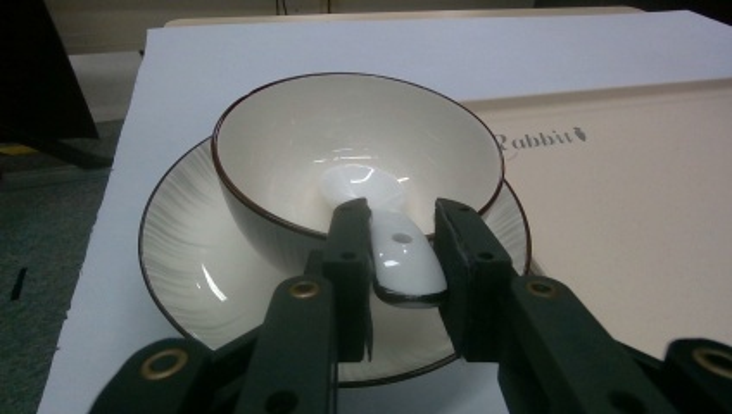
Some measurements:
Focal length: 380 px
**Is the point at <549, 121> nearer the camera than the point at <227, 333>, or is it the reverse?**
point at <227, 333>

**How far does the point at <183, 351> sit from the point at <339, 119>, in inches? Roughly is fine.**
6

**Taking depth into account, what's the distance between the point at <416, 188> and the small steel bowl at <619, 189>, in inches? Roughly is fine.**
small steel bowl not visible

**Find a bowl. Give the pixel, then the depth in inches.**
<285, 147>, 7 inches

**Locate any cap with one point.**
not found

